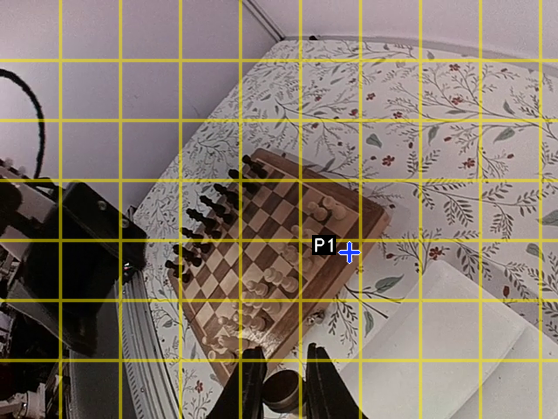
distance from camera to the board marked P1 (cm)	31.1
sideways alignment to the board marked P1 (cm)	7.3 right
